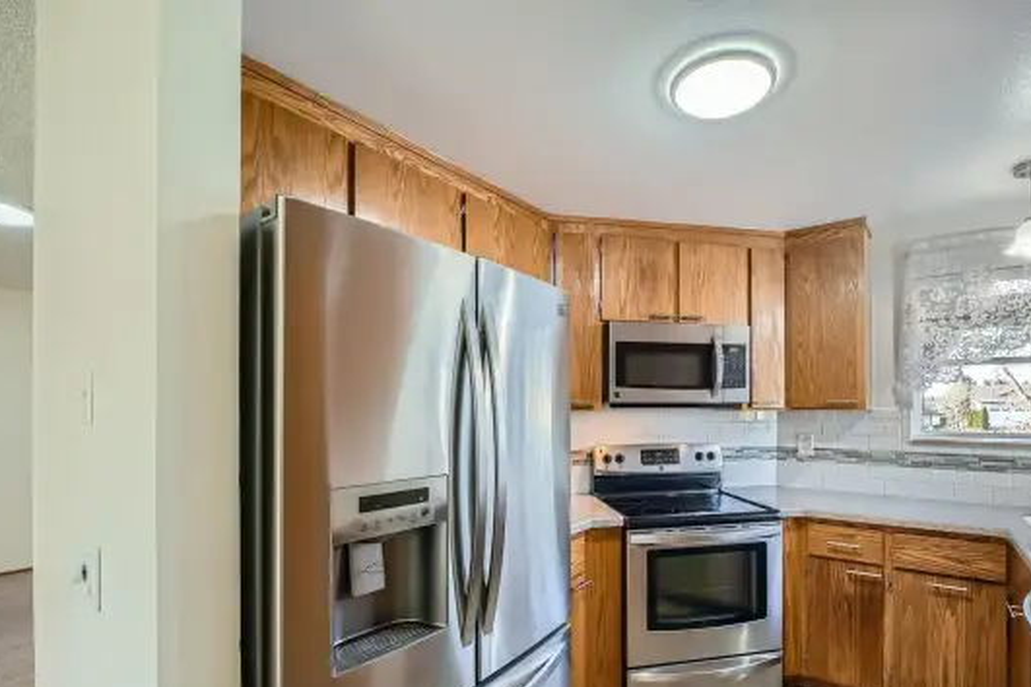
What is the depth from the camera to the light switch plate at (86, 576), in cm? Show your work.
Opposite edges: (94, 547), (94, 612)
Real size parallel to the image plane: about 12.1 cm
Size in pixels = 612 - 547 = 65 px
Focal length: about 530 px
Depth = focal length * real size / size in pixels = 530 * 12.1 / 65 = 98.7 cm
